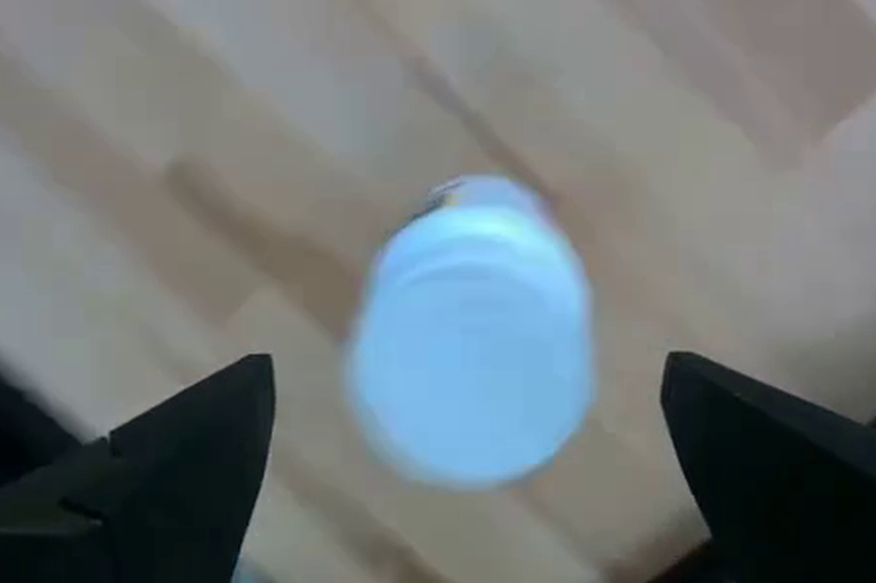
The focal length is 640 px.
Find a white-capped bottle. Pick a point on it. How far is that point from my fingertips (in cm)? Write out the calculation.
Where the fingertips would meet: pixel (485, 384), depth ≈ 10.9 cm
White-capped bottle: pixel (474, 355), depth ≈ 10.9 cm
Forward = object depth - fingertip depth = 10.9 - 10.9 = 0.0 cm
Right of the fingertips ≈ -0.2 cm
Down from the fingertips ≈ -0.5 cm
Distance = √(forward² + right² + down²) = √(0.0² + (-0.2)² + (-0.5)²) = 0.5 cm
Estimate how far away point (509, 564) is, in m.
0.234
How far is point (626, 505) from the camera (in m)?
0.219
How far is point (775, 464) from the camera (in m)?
0.079
